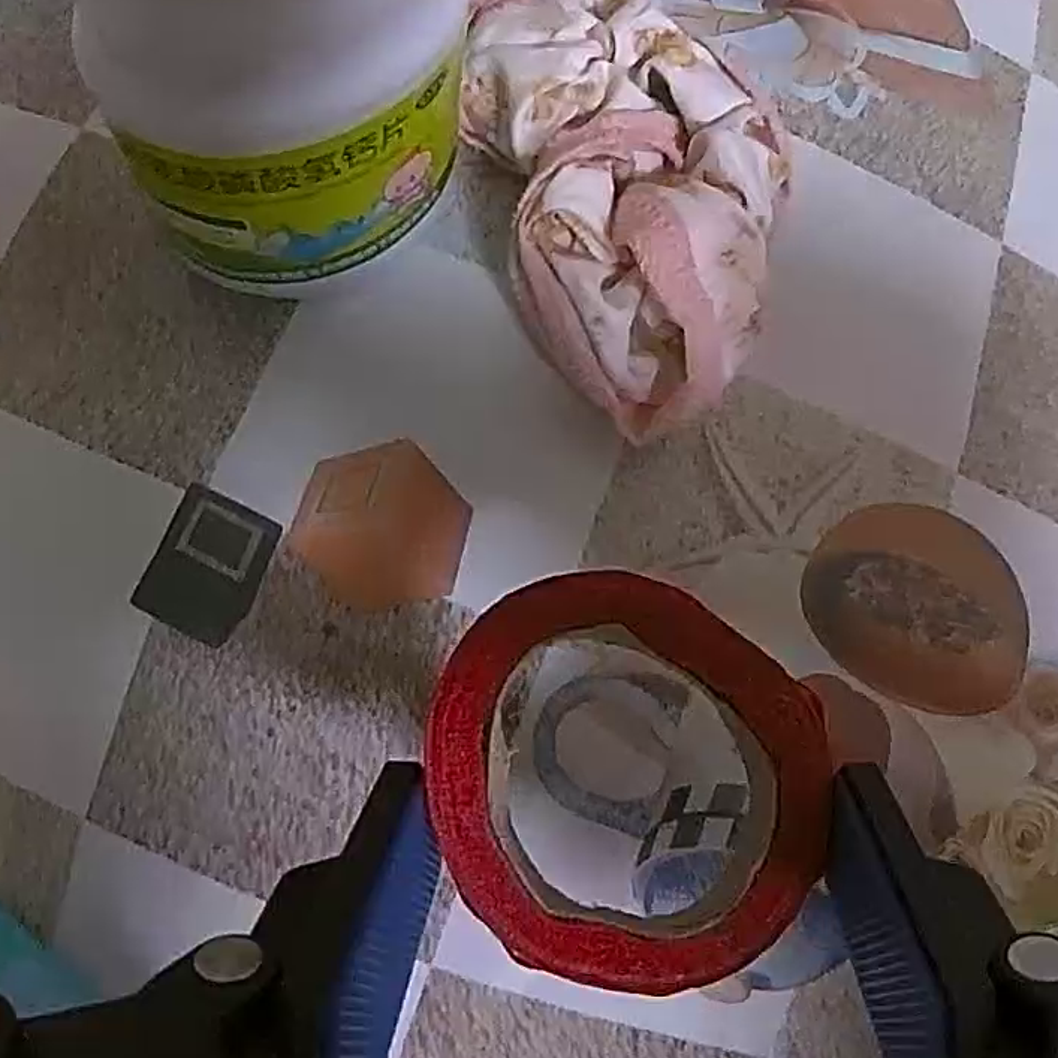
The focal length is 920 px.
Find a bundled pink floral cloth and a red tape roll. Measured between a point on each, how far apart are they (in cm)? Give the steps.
Bundled pink floral cloth: at (647, 153), depth ~ 15.1 cm
Red tape roll: at (581, 943), depth ~ 10.7 cm
Offset across the image ~ 11.9 cm
Depth offset = 15.1 - 10.7 = 4.4 cm
Distance = sqrt(offset across the image**2 + depth offset**2) = sqrt(11.9**2 + 4.4**2) = 12.7 cm
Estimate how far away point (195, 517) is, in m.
0.147
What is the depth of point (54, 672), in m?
0.137
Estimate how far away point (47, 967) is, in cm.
11.9
